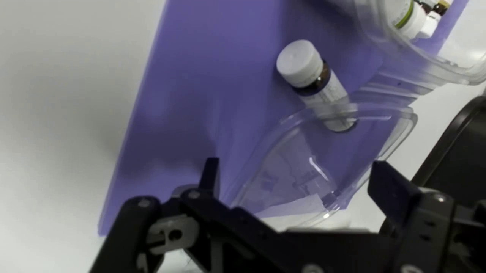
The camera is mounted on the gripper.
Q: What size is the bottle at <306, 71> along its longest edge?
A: Approx. 1.8 inches.
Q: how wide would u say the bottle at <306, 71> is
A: Approx. 0.9 inches.
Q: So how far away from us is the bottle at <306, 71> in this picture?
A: Approx. 5.8 inches.
